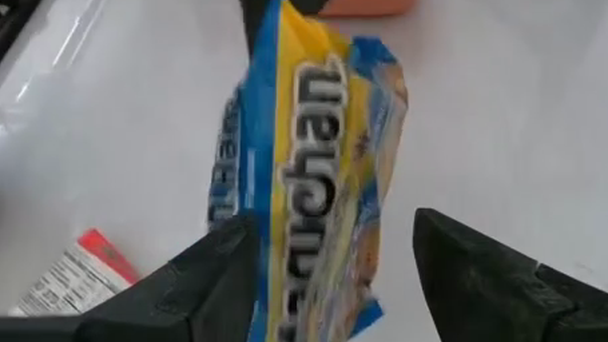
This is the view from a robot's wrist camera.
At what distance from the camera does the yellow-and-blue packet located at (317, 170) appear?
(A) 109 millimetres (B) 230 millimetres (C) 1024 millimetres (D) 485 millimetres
A
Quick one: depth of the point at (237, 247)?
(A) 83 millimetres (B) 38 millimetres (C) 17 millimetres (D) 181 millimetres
A
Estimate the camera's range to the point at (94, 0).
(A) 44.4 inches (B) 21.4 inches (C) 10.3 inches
B
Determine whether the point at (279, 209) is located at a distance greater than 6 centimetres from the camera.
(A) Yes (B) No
A
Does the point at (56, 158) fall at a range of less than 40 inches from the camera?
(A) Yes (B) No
A
